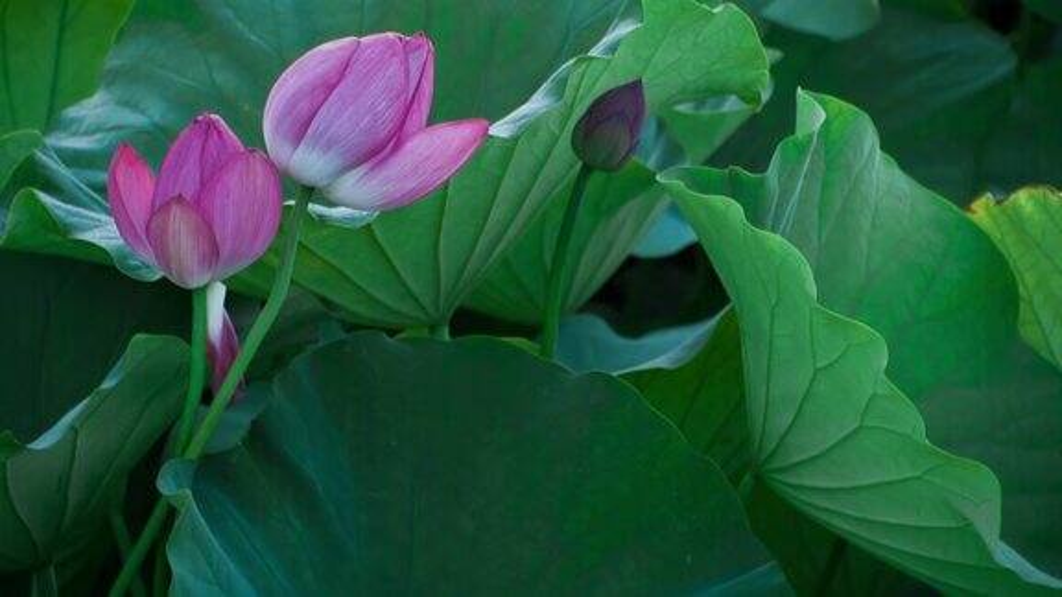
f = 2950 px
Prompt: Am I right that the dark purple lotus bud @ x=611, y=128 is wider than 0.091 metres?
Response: no

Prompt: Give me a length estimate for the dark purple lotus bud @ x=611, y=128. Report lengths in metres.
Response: around 0.06 metres

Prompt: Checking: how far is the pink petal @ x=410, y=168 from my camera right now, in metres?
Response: around 1.72 metres

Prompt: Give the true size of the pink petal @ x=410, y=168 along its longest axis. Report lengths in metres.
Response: around 0.10 metres

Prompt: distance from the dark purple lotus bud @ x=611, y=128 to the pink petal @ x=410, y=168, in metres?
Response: around 0.20 metres

